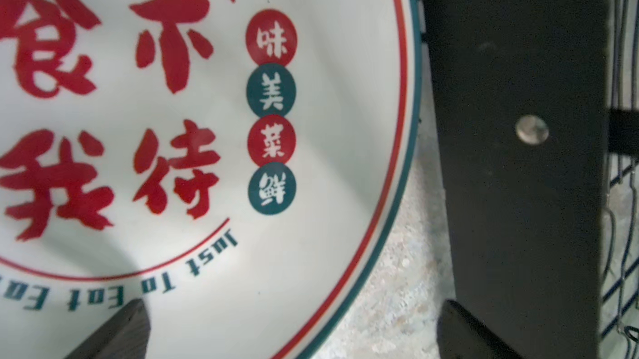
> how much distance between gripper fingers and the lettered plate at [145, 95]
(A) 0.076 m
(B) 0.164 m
A
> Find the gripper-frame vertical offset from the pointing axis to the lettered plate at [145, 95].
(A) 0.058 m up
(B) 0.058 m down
A
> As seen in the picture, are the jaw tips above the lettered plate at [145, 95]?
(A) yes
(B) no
B
